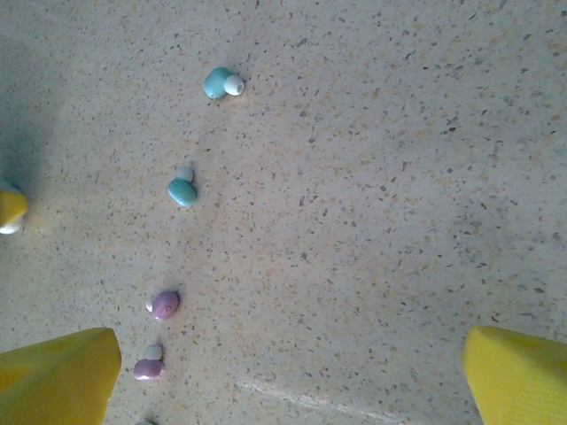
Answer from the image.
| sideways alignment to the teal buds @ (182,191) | left by 7.1 cm |
